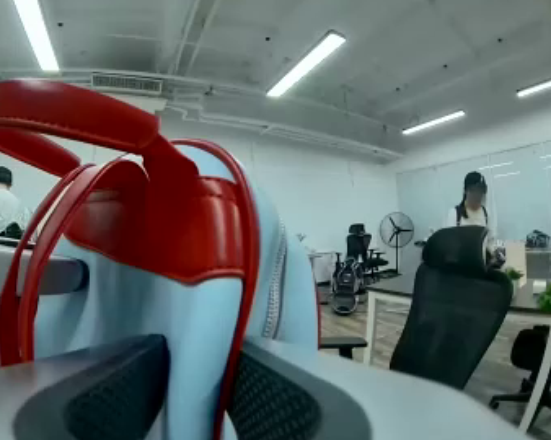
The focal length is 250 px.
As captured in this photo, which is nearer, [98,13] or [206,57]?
[98,13]

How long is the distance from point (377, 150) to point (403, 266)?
2.700 m

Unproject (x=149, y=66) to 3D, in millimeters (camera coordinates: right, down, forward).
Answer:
(-1653, -2232, 2808)

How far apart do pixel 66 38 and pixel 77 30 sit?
212 mm

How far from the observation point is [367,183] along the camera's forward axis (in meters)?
5.874

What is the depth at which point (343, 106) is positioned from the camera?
5.325 meters

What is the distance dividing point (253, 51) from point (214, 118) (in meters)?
1.160

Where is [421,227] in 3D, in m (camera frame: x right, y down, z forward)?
(3.339, 0.171, 5.631)

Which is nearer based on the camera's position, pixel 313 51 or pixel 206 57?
pixel 313 51

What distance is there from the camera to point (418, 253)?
5.602m

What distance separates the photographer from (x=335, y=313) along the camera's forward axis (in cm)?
341.4

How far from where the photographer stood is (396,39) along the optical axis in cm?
320.4

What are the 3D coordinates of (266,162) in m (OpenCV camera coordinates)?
(-0.136, -1.034, 4.418)

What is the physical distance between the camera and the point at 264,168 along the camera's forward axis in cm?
438.6

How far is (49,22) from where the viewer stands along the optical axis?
1.451m

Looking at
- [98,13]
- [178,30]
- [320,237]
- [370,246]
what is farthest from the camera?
[370,246]

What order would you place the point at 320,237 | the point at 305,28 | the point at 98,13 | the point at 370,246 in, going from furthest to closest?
the point at 370,246 > the point at 320,237 > the point at 305,28 > the point at 98,13

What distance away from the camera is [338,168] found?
5388 millimetres

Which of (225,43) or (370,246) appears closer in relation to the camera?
(225,43)

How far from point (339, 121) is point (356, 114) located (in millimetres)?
925

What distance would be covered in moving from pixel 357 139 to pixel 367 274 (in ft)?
9.571

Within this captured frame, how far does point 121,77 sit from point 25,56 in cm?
153.0

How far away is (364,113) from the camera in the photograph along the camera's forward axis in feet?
18.446
